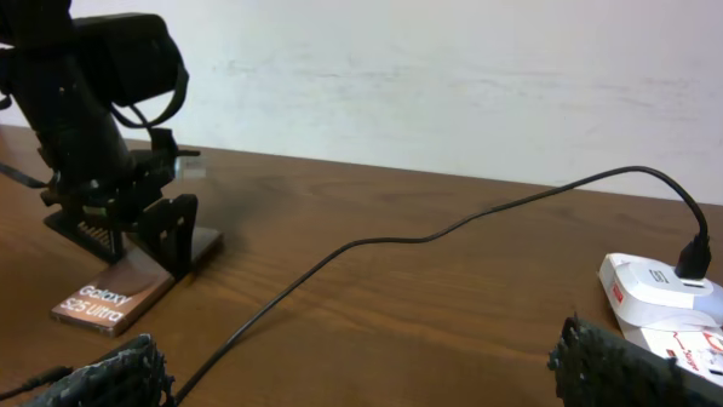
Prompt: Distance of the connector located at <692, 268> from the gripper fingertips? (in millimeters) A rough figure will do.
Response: 323

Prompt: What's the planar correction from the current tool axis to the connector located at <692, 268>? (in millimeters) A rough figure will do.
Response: right: 256 / down: 85

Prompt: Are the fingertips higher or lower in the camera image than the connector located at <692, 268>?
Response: lower

